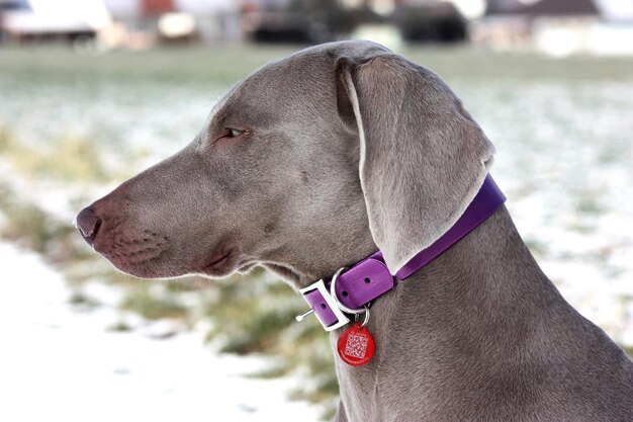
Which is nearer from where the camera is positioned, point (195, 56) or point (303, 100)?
point (303, 100)

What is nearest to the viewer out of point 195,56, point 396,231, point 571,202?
point 396,231

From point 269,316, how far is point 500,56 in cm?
3028

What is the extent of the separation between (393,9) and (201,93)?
34885mm

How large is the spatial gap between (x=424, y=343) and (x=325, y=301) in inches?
11.1

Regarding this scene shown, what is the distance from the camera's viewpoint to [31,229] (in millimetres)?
6605

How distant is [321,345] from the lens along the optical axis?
13.5 ft

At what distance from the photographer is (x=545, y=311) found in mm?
2172

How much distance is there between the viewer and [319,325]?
4.41 meters

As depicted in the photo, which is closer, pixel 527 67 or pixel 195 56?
pixel 527 67

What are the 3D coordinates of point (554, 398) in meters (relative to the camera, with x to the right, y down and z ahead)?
(0.55, 0.43, 2.06)

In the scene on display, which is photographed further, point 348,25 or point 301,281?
point 348,25

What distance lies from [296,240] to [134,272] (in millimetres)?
453

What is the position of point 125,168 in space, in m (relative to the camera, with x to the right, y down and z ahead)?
(-1.73, -0.38, 8.05)

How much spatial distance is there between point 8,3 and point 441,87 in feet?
206

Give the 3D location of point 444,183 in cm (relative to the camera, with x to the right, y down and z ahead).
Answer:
(29, -6, 199)

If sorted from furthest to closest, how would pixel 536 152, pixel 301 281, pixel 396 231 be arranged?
pixel 536 152 → pixel 301 281 → pixel 396 231

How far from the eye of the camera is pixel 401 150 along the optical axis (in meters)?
2.03

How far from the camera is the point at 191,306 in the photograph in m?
5.03

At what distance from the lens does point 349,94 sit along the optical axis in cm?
218

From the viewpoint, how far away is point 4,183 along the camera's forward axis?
8312 millimetres

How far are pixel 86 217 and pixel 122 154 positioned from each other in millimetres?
7361

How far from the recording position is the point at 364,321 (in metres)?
2.24
